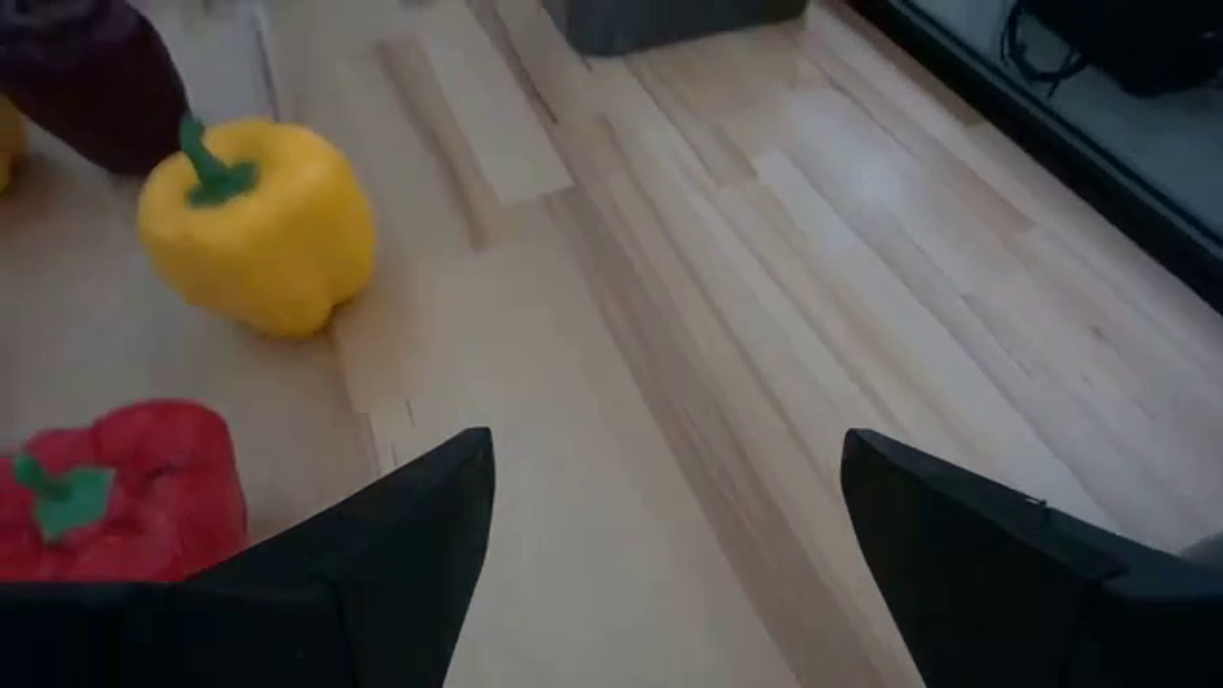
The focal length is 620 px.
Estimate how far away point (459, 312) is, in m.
0.28
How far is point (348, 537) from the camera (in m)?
0.07
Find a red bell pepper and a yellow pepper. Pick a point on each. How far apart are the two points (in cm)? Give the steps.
Red bell pepper: at (121, 488), depth ≈ 16.6 cm
Yellow pepper: at (257, 218), depth ≈ 21.7 cm
Difference in the image plane ≈ 8.3 cm
Depth difference = 21.7 − 16.6 = 5.1 cm
Straight-line distance = √(difference in the image plane² + depth difference²) = √(8.3² + 5.1²) = 9.7 cm
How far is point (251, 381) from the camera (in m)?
0.26
